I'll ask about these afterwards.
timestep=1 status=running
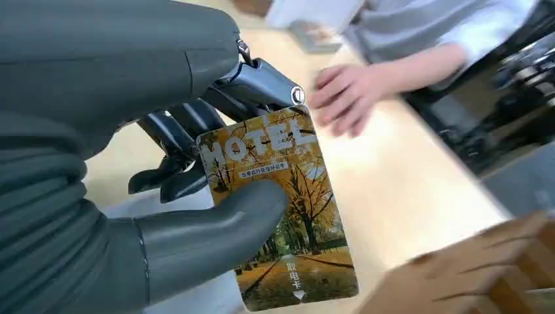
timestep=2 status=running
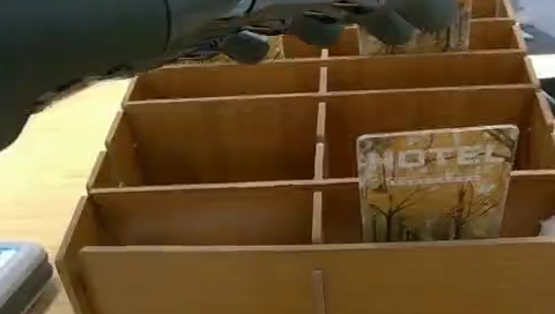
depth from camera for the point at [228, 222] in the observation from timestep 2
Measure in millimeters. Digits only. 214
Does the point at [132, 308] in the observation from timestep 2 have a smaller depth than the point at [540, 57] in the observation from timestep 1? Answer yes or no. Yes
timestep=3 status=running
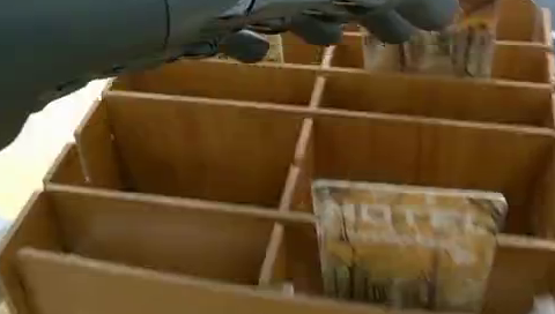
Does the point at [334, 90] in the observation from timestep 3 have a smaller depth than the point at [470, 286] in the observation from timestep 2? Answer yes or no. No
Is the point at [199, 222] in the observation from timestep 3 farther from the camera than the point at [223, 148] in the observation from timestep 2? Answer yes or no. No
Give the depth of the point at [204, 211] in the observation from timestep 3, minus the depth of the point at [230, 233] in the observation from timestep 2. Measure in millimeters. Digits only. -29
